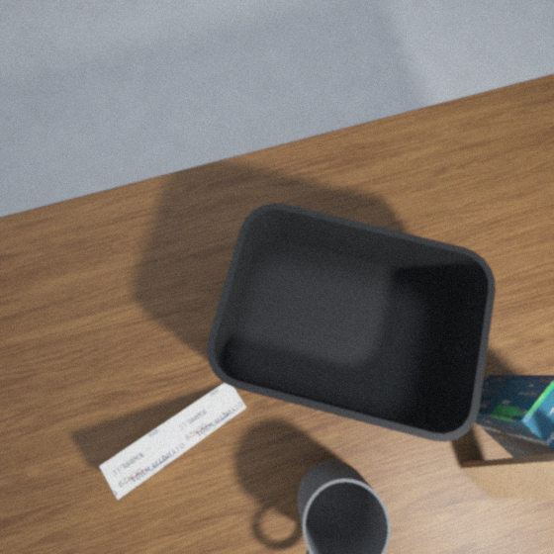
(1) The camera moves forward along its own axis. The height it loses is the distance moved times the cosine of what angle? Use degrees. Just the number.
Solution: 13
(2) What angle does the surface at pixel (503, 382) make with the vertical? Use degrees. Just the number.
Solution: 0
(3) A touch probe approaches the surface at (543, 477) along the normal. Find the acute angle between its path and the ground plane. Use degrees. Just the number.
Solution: 19
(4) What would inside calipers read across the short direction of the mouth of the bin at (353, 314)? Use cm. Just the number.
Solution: 19.4
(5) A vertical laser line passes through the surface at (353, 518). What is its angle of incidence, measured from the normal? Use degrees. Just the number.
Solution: 0
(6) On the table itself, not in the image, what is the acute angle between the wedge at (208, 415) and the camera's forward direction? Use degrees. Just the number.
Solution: 54
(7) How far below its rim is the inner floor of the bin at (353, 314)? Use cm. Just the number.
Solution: 11.1
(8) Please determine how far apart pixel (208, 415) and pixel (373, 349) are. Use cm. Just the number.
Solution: 22.8
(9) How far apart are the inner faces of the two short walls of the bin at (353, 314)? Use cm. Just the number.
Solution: 27.2
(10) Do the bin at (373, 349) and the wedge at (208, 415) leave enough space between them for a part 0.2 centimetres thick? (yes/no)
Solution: yes
